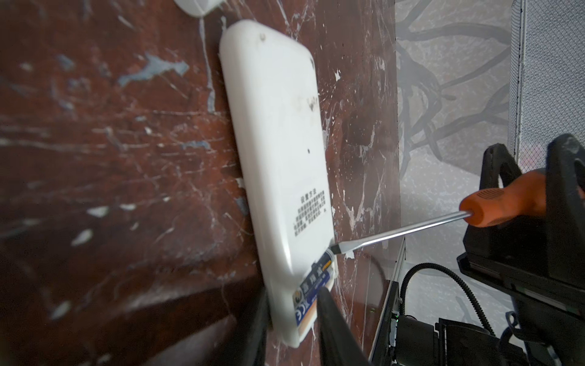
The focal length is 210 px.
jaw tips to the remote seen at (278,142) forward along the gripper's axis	1.6 cm
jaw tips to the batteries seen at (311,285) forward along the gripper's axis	0.7 cm
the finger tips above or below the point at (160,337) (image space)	Above
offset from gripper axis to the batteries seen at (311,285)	Right by 1.1 cm; up by 0.0 cm
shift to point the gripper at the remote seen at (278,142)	Left by 0.4 cm; up by 6.5 cm
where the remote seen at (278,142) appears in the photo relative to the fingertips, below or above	Above
